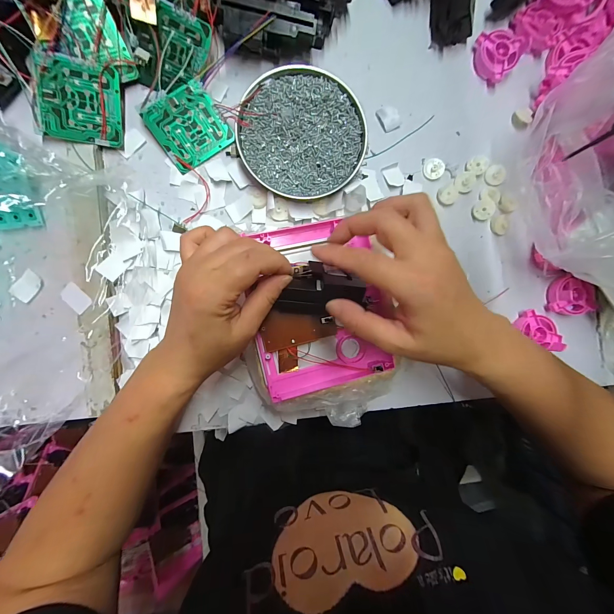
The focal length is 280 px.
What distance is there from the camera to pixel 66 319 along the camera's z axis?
286 mm

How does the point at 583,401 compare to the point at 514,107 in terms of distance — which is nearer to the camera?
the point at 583,401

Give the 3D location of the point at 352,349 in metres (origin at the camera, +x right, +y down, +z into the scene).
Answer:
(0.049, 0.045, 0.298)

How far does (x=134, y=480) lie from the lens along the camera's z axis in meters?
0.23

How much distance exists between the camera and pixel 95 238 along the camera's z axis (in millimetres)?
288

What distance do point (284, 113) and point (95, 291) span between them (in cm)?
27.3

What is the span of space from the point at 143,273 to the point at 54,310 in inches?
3.66

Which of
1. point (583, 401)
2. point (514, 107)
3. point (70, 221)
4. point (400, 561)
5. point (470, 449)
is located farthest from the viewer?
point (470, 449)

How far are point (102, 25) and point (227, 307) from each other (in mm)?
311

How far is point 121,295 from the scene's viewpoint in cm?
29.3

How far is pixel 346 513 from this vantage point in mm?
221

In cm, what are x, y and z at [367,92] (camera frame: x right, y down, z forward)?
(7.0, -25.0, 32.4)

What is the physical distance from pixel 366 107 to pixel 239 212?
0.19m

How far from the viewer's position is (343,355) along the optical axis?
29.7 cm

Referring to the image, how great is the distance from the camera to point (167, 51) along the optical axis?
281 mm

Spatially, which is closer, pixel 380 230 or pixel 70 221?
pixel 380 230

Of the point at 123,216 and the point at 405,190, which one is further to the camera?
the point at 405,190

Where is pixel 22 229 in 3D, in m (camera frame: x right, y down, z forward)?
(-0.286, -0.078, 0.280)

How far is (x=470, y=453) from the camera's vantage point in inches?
29.35

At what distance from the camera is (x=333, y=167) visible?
0.31 meters

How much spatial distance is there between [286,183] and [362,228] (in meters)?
0.15

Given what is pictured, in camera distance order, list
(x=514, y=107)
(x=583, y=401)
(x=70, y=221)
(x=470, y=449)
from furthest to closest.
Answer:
(x=470, y=449) > (x=514, y=107) > (x=70, y=221) > (x=583, y=401)

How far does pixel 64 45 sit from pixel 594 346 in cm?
67.5
